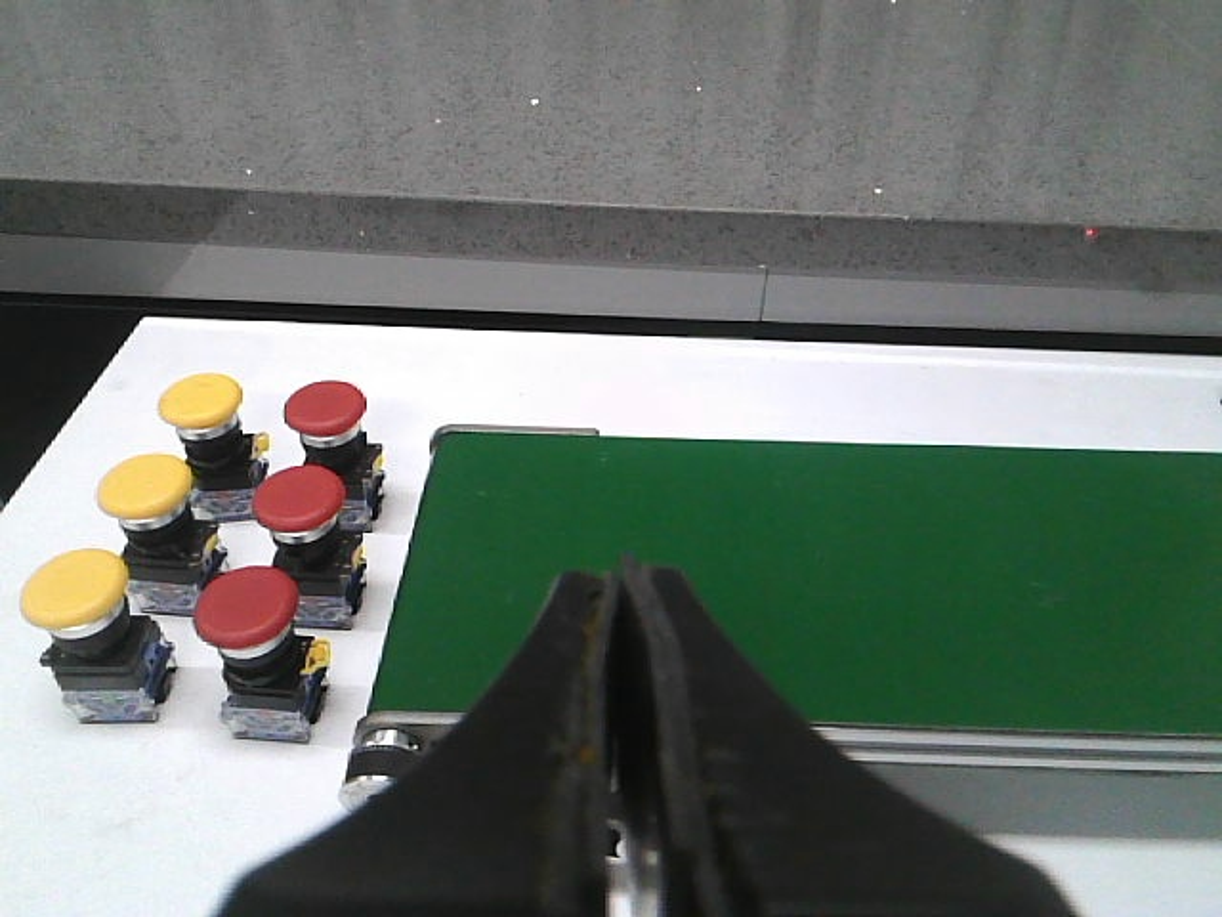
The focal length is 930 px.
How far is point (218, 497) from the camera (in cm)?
47.7
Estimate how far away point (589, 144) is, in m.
0.627
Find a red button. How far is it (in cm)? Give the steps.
Location: (325, 409)
Edge pixels: (285, 408), (365, 408)
Apparent span = 365 - 285 = 80 px
Physical span ≈ 3.7 cm
Depth = focal length × physical span / apparent span = 930 × 3.7 / 80 = 43.0 cm
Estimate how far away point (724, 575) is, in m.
0.379
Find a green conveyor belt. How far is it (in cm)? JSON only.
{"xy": [951, 587], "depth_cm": 37.6}
